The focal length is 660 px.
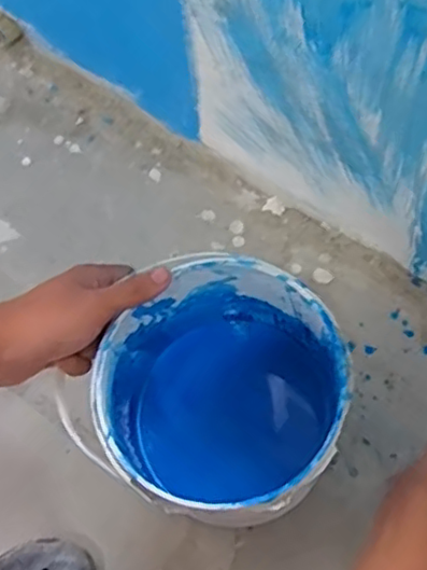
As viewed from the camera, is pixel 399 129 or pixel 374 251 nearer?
pixel 399 129

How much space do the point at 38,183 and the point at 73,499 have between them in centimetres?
35.1

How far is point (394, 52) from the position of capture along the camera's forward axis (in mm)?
446

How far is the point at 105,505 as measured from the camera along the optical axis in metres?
0.627

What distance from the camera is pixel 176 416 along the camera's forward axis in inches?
24.47

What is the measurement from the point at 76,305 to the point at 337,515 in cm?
31.5

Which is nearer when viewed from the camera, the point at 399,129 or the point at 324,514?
the point at 399,129

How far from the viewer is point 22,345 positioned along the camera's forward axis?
446mm

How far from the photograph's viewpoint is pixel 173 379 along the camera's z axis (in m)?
0.624

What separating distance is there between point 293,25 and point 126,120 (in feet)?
1.168

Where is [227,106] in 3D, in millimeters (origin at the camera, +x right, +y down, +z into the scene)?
(14, -178, 643)

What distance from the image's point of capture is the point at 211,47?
58.3 cm

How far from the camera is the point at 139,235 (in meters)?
0.738

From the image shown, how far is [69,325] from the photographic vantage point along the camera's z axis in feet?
1.509

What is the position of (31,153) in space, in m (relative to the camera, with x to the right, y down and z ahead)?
(-0.216, -0.158, 0.792)

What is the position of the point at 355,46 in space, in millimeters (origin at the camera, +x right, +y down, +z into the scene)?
(104, -174, 465)

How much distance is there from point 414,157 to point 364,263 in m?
0.191

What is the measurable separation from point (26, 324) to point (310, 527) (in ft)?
1.073

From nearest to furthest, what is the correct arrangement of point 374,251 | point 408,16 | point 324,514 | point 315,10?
1. point 408,16
2. point 315,10
3. point 324,514
4. point 374,251

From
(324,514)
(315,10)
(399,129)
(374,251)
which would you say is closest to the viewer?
(315,10)

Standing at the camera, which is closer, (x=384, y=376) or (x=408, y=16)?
(x=408, y=16)

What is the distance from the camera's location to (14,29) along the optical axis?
0.850 metres

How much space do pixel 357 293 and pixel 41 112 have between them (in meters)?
0.444
